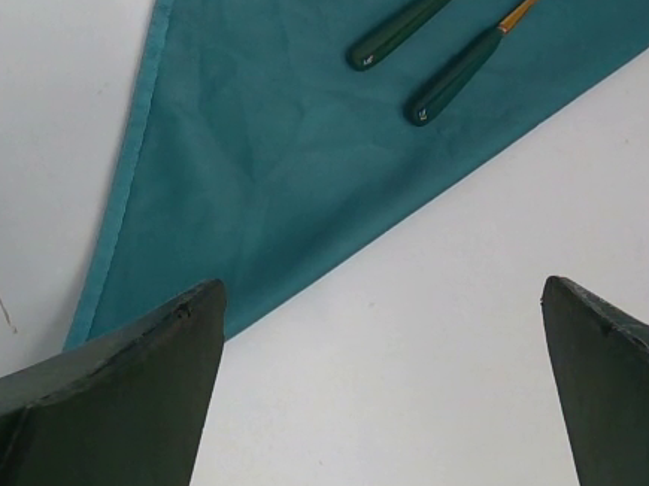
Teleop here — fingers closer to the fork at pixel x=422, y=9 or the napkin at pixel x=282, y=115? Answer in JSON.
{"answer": "napkin"}
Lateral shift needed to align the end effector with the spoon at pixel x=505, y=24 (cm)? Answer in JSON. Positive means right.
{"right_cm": 7.7}
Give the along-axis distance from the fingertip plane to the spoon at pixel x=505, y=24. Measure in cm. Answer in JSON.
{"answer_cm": 25.6}
